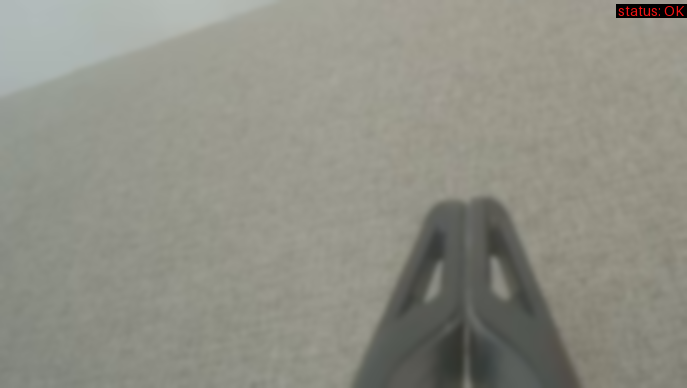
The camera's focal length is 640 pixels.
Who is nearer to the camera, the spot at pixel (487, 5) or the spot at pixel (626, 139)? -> spot at pixel (626, 139)
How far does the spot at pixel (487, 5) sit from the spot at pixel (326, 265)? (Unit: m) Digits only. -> 0.166
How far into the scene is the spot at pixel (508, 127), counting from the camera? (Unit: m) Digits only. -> 0.228
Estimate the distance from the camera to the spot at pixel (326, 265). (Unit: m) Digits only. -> 0.218
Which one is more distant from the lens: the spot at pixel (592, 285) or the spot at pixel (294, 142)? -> spot at pixel (294, 142)
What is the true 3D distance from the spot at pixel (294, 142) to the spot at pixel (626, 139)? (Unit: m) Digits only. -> 0.140
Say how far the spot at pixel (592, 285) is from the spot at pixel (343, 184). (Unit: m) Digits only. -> 0.108
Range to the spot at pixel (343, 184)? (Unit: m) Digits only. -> 0.245
